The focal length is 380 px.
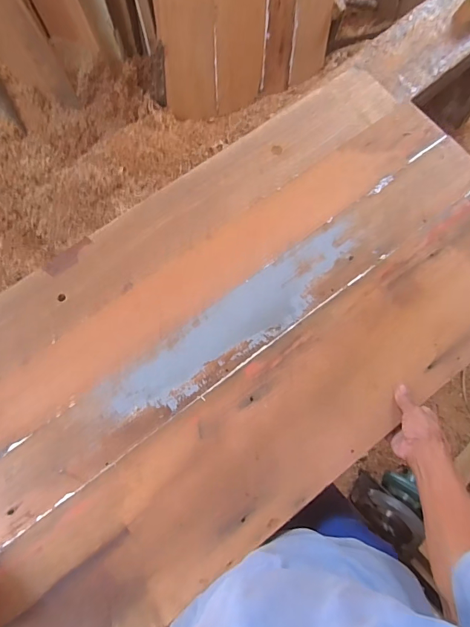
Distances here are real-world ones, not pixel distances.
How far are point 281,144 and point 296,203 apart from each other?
144 millimetres

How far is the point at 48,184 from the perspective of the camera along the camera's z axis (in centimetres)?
113.4

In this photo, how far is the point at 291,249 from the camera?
75.1 cm

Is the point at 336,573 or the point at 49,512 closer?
the point at 336,573

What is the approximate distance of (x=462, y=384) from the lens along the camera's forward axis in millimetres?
1364

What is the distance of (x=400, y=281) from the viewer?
74.0cm

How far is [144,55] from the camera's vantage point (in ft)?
3.976

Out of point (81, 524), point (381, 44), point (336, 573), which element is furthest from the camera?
point (381, 44)

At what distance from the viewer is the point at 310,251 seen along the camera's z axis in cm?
75.2

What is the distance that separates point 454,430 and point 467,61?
3.612ft

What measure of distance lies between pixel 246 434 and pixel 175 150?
2.798 feet

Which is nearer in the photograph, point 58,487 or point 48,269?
point 58,487

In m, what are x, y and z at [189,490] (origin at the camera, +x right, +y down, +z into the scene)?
(-0.078, 0.293, 0.627)

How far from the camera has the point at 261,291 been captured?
0.725 m

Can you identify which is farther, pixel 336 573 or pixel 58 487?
pixel 58 487

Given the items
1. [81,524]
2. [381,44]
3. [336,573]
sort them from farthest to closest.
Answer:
[381,44] → [81,524] → [336,573]

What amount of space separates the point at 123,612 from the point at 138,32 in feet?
4.713

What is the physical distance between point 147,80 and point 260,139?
590 millimetres

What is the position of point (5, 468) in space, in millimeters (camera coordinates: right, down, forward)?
(-382, 258, 618)

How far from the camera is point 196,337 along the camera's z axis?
0.698 meters

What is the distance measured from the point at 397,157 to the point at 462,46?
377 millimetres

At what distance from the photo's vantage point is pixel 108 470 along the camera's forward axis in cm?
62.4

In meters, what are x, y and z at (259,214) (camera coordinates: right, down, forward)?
(0.047, -0.196, 0.767)
